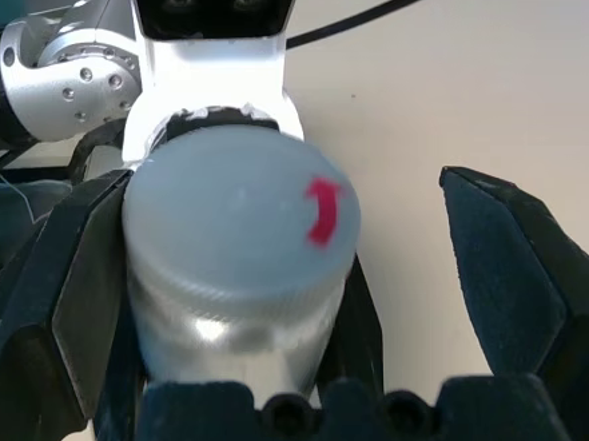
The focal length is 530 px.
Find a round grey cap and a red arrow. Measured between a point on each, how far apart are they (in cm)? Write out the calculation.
Round grey cap: at (242, 217), depth ≈ 10.6 cm
Red arrow: at (318, 235), depth ≈ 10.5 cm
Gap across the image ≈ 1.6 cm
Depth gap = 10.6 − 10.5 = 0.1 cm
Total distance = √(gap across the image² + depth gap²) = √(1.6² + 0.1²) = 1.6 cm
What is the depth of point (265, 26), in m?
0.142
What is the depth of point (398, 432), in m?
0.059
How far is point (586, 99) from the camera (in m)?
0.468
